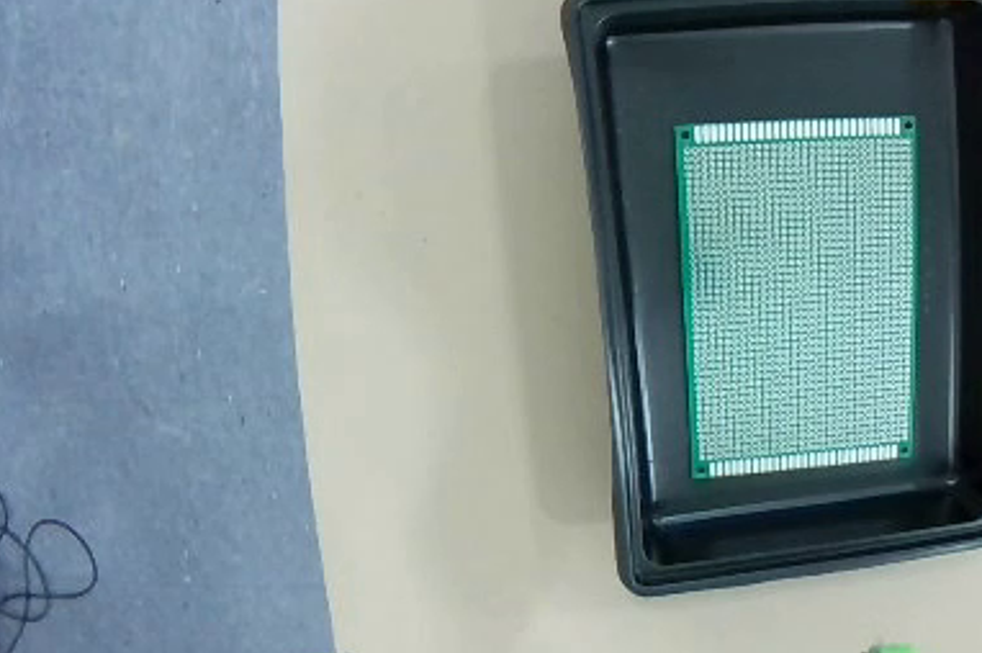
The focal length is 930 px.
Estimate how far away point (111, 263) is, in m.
1.14
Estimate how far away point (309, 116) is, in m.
0.28
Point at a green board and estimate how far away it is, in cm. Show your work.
Location: (798, 206)
Opposite edges: (795, 122), (810, 466)
Apparent size = sqrt((810 - 795)**2 + (466 - 122)**2) = 344 px
Actual size ~ 11.8 cm
Depth = focal length * actual size / apparent size = 930 * 11.8 / 344 = 31.9 cm
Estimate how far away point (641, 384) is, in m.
0.30
